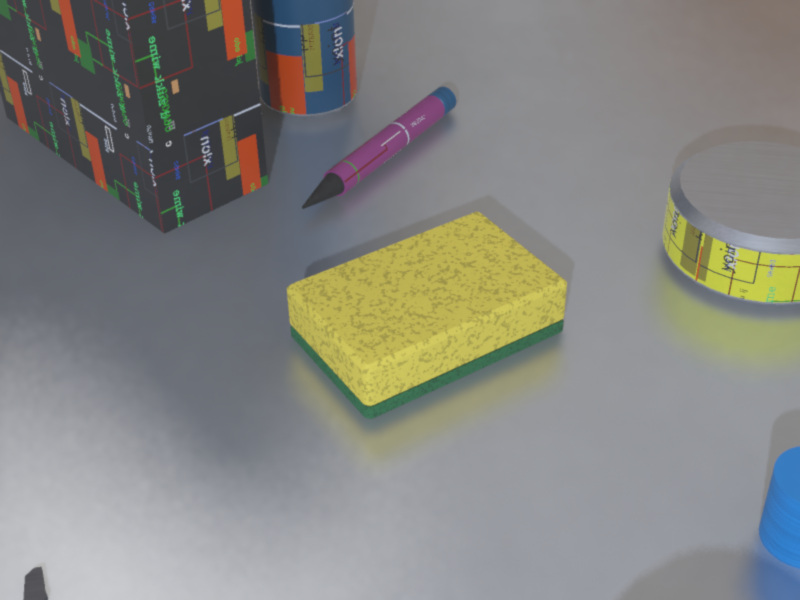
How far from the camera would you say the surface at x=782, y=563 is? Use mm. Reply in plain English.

It's 406 mm away.

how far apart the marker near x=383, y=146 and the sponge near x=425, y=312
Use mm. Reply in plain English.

Looks like 152 mm.

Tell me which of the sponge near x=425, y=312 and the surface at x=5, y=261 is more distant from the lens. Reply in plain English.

The surface at x=5, y=261.

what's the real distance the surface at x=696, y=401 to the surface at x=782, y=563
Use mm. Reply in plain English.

81 mm

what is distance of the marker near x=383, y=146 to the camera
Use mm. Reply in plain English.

About 599 mm.

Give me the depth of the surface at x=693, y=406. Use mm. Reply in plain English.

Approximately 467 mm.

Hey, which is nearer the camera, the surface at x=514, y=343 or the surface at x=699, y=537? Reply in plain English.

The surface at x=699, y=537 sits closer.

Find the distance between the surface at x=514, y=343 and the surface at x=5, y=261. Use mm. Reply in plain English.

Estimated: 236 mm.

